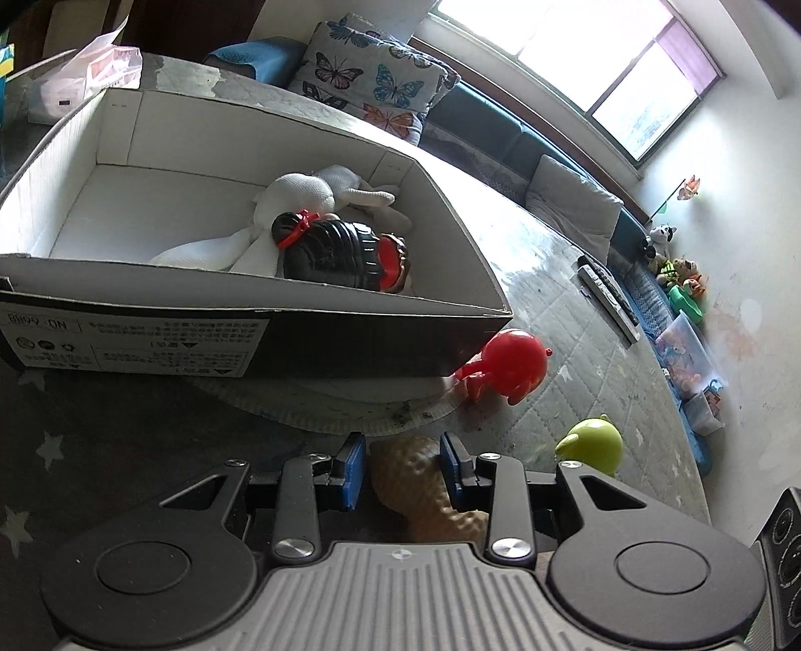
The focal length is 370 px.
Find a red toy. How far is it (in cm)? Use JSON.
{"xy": [513, 362], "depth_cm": 24.5}
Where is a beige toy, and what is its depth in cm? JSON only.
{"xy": [404, 466], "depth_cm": 15.4}
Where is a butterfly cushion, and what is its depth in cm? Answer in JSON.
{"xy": [376, 80], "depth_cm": 121.6}
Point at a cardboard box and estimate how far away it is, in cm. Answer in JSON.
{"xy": [137, 175], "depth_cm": 20.4}
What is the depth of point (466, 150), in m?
1.645
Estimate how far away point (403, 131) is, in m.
1.333
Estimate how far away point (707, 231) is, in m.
1.706
